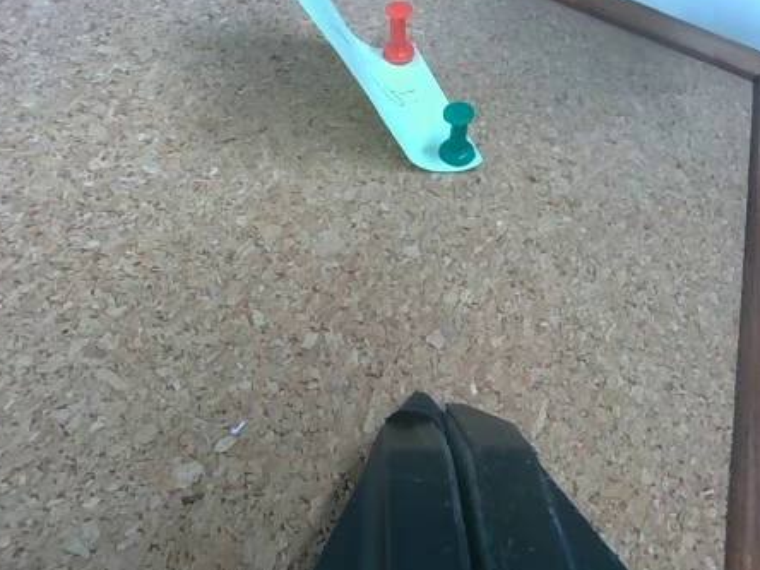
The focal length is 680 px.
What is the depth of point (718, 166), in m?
0.171
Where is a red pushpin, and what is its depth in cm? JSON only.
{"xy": [399, 33], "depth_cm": 16.4}
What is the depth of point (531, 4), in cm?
20.6
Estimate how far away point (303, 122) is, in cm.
14.5
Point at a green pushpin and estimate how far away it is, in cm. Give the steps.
Location: (457, 136)
Opposite edges: (457, 101), (457, 166)
Apparent size = 166 - 101 = 65 px
Actual size ≈ 1.3 cm
Distance from the camera = focal length * actual size / apparent size = 680 * 1.3 / 65 = 13.6 cm
